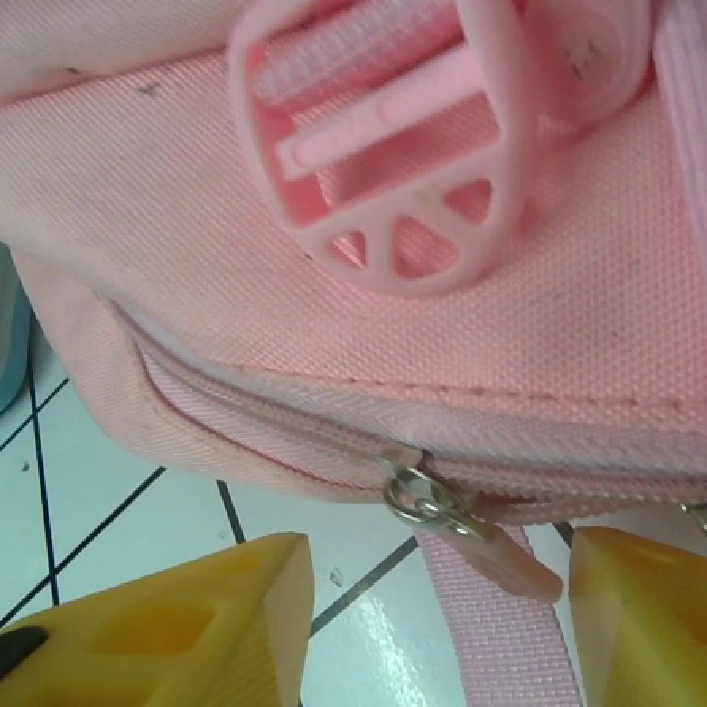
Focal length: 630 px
> Counting the strap at (500, 644) and the pink buckle at (389, 152), how many lie further right in the image than the pink buckle at (389, 152): one or none?
one
> Moving straight at a fixed speed, which of the pink buckle at (389, 152) or the strap at (500, 644) would take the camera more seconds to touch?
the strap
> If the strap at (500, 644) were put where the pink buckle at (389, 152) is and the pink buckle at (389, 152) where the strap at (500, 644) is, would the pink buckle at (389, 152) be moving toward the camera?
no
> If the image were flipped so that left becomes right, which side of the strap at (500, 644) would the pink buckle at (389, 152) be on, left or right?
right
